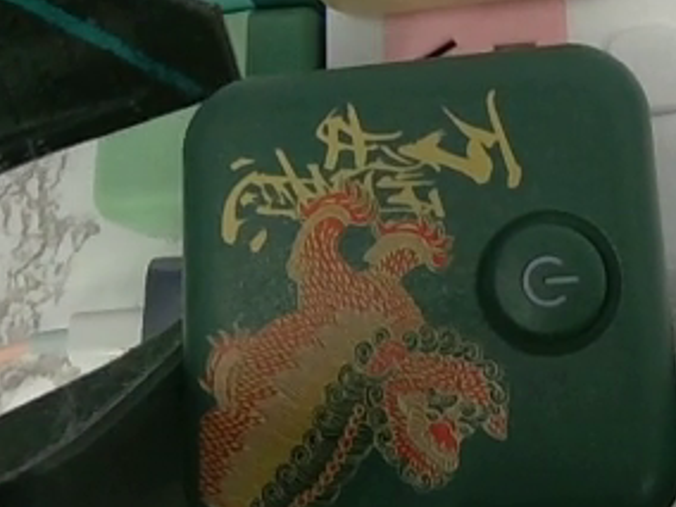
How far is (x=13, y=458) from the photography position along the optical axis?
0.295 ft

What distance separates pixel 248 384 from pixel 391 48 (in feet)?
0.275

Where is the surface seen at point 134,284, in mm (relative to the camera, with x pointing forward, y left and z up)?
(212, 43, -6)

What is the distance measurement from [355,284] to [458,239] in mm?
12

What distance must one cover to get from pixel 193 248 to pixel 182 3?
40 millimetres

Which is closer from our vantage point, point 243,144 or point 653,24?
point 243,144

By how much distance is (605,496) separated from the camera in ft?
0.316

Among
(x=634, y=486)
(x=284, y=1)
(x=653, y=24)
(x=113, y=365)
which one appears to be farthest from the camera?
(x=284, y=1)

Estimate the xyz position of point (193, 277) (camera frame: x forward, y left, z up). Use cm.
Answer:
(11.2, 1.6, -0.3)

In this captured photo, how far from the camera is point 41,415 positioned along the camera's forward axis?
101 millimetres

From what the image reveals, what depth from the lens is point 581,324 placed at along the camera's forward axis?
0.098 metres

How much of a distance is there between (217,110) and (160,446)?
1.53 inches

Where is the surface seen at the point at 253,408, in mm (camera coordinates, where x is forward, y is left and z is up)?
(107, 9, -17)

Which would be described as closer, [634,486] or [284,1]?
[634,486]

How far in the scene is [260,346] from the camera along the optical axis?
107mm

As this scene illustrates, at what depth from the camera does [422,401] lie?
0.101 m

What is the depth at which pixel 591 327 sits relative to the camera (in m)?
0.097

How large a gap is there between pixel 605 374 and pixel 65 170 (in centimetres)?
15.5

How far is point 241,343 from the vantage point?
10.8 cm

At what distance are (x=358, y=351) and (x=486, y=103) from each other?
0.102ft

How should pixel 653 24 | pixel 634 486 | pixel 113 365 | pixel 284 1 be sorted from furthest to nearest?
1. pixel 284 1
2. pixel 653 24
3. pixel 113 365
4. pixel 634 486

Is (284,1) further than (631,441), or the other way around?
(284,1)

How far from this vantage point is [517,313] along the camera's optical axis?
9.9 centimetres
